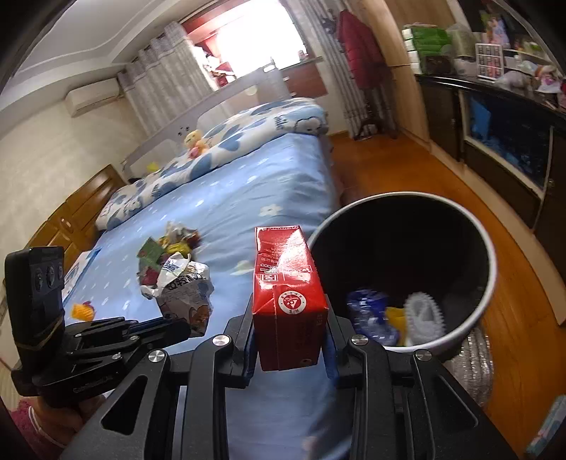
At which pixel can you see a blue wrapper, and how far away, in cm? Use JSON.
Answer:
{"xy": [364, 308], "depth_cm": 25.4}

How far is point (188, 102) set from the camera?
1909 millimetres

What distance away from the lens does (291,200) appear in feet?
1.47

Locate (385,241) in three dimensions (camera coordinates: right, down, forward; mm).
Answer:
(134, -3, 277)

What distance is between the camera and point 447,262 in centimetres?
22.0

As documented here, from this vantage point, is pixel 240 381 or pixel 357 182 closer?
pixel 240 381

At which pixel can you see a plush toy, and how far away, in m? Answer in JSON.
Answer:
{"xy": [195, 140], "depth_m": 1.175}

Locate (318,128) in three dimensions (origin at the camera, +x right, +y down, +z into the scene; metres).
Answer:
(0.152, -0.552, 0.932)

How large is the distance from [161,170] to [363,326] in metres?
1.89

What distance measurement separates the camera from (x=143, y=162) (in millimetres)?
1757

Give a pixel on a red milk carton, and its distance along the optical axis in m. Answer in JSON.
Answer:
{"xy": [287, 283], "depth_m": 0.097}

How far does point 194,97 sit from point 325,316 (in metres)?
2.64

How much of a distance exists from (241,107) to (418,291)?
5.469ft

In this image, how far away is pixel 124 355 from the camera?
0.10m

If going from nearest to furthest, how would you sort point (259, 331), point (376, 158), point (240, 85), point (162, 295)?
point (259, 331) < point (162, 295) < point (240, 85) < point (376, 158)

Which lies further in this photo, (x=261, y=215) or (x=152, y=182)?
(x=152, y=182)

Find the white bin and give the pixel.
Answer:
[490,255]

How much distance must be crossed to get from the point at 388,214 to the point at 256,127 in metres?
0.94

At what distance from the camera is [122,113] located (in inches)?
71.37

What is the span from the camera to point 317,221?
0.43 m

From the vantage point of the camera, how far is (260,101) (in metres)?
1.35
